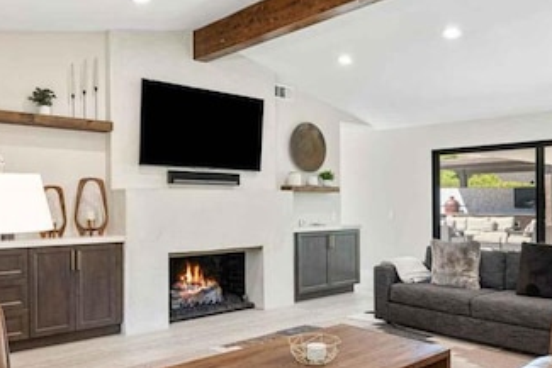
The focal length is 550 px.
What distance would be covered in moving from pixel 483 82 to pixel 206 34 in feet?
9.66

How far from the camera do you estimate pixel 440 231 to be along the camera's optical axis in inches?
289

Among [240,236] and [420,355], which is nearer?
[420,355]

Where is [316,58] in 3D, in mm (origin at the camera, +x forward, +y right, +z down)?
(5925, 446, -1354)

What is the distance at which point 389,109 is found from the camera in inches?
281

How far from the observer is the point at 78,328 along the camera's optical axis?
468 cm

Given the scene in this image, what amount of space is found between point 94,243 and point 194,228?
103cm

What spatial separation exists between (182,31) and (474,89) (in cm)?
321

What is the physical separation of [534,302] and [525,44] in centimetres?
230

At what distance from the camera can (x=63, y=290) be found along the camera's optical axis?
15.1ft

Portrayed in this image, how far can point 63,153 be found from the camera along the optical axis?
16.7 ft

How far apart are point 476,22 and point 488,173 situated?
114 inches

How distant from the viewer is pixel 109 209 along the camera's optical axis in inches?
206

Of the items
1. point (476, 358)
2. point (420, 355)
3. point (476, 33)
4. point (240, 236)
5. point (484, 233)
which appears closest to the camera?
point (420, 355)

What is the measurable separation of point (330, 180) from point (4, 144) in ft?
12.3

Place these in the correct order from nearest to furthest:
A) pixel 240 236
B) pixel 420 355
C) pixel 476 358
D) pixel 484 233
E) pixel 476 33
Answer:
pixel 420 355 < pixel 476 358 < pixel 476 33 < pixel 240 236 < pixel 484 233

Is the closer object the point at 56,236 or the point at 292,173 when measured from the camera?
the point at 56,236

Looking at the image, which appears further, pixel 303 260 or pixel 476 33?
pixel 303 260

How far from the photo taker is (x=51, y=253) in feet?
14.9

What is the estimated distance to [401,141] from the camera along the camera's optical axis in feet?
25.6

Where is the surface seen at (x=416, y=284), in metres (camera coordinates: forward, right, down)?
(5.00, 1.31, 0.93)

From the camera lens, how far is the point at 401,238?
771 centimetres

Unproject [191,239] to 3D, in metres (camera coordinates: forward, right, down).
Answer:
(5.45, -0.84, 0.56)
